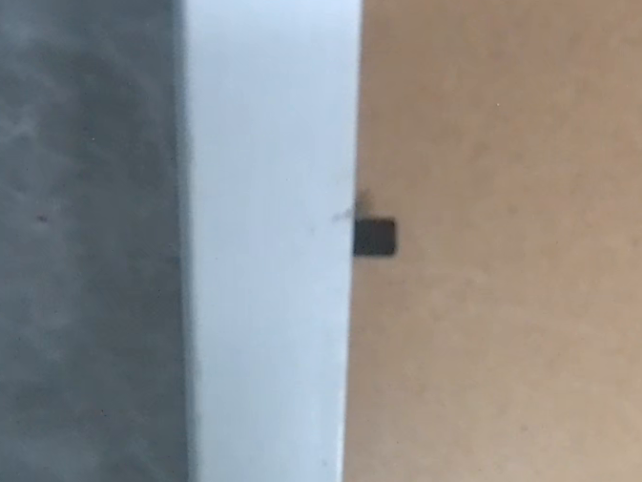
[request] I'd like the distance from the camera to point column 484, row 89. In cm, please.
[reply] It's about 9.0cm away.
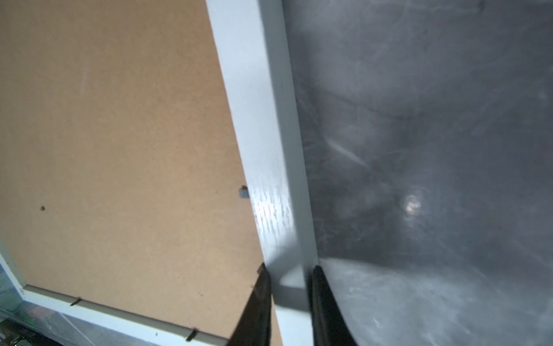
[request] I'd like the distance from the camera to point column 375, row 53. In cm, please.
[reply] It's about 7.2cm away.
